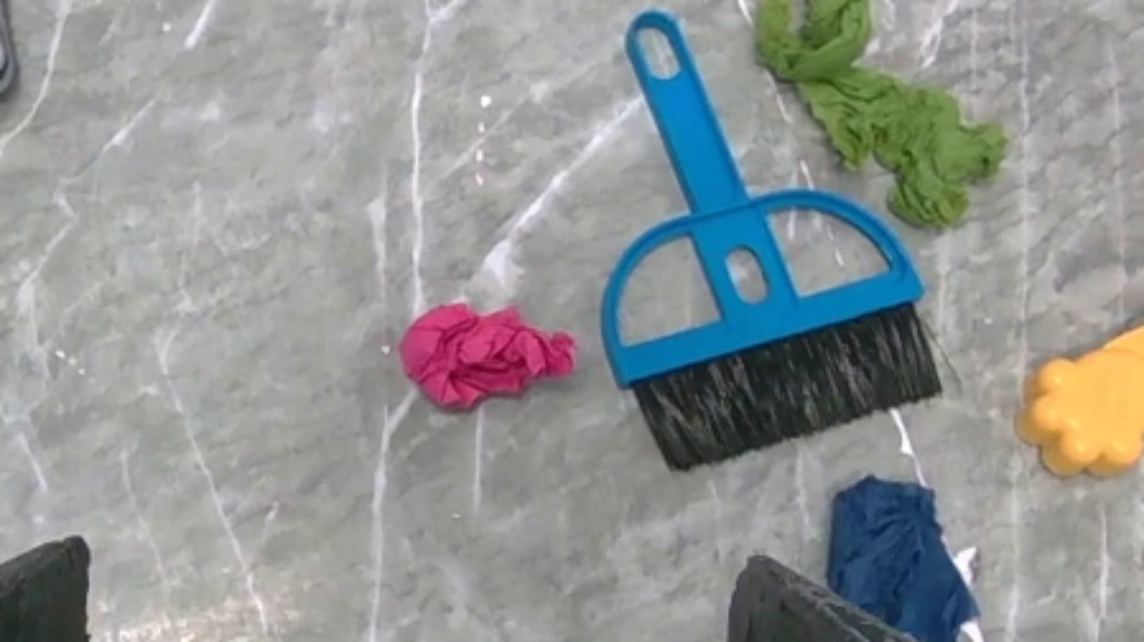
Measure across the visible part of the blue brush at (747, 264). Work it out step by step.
Actual size ~ 15.1 cm
Endpoints: (674, 22), (799, 434)
Apparent size = sqrt((799 - 674)**2 + (434 - 22)**2) = 431 px
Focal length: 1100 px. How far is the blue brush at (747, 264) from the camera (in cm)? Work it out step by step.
Depth = focal length * actual size / apparent size = 1100 * 15.1 / 431 = 38.5 cm
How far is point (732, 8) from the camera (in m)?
0.390
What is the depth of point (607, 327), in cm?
35.4
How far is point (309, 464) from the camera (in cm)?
34.0
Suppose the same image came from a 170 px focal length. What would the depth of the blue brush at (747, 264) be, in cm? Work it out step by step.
Depth = focal length * actual size / apparent size = 170 * 15.1 / 431 = 6.0 cm
